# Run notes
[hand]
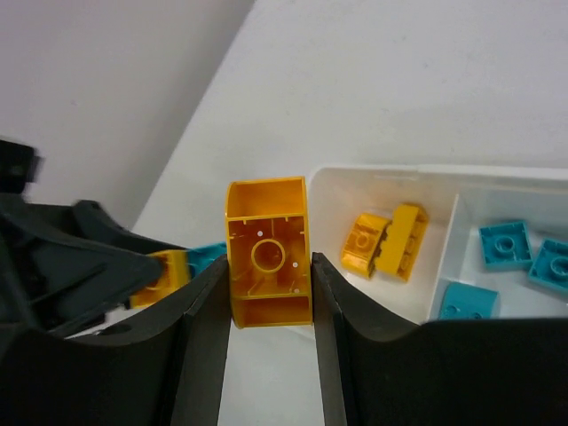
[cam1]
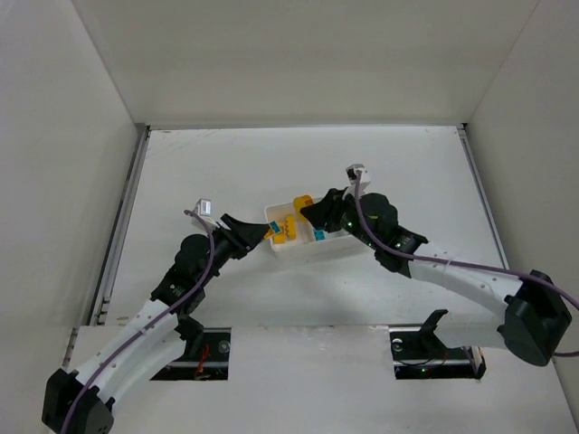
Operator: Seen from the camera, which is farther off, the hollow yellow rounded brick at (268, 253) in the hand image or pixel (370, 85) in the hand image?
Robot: pixel (370, 85) in the hand image
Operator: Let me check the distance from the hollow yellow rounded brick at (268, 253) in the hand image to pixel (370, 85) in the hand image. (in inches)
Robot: 14.1 inches
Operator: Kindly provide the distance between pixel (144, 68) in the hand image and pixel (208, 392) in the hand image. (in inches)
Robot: 27.2 inches
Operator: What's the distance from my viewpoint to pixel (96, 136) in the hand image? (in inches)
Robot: 25.0 inches
